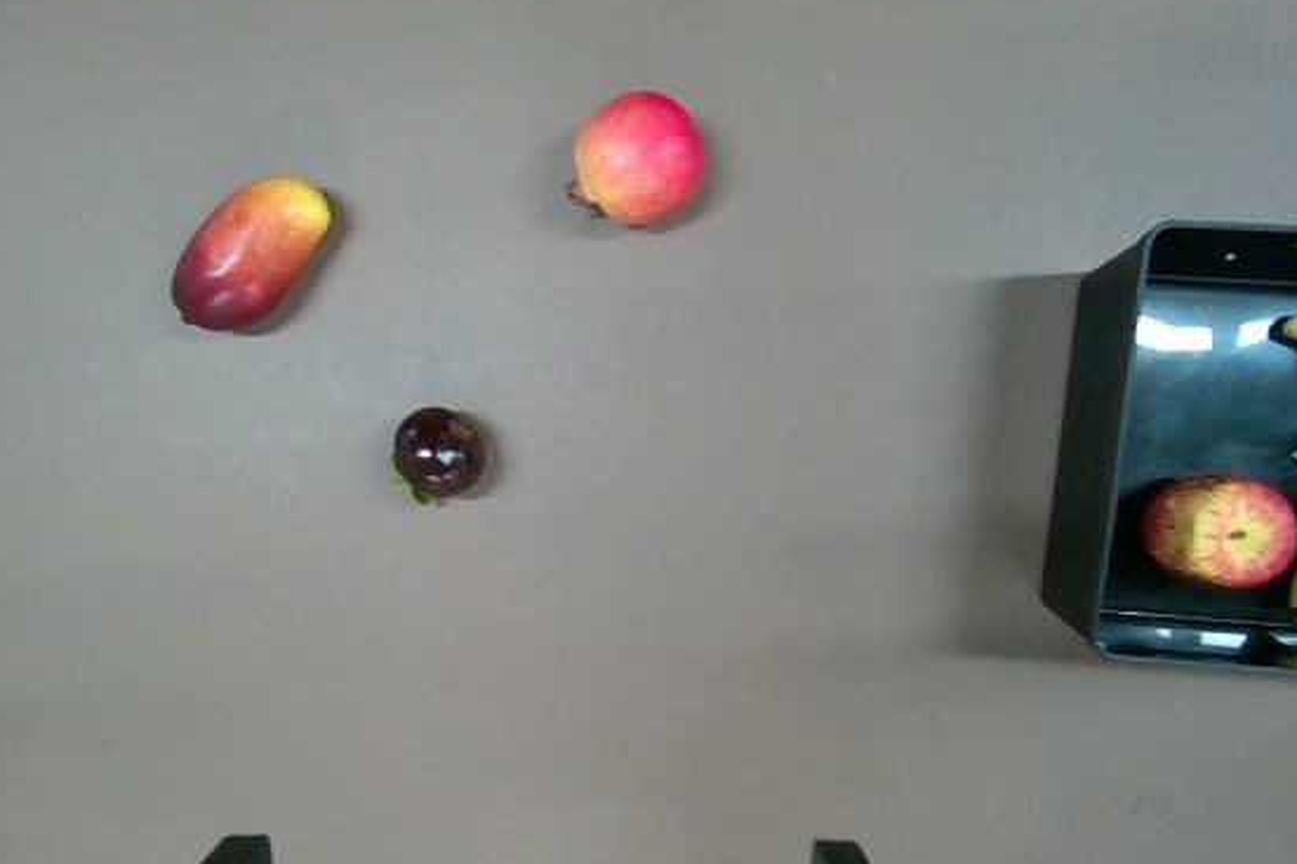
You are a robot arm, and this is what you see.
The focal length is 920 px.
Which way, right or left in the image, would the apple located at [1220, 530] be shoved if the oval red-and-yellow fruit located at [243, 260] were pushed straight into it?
Right

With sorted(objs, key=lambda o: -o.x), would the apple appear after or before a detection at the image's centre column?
Before

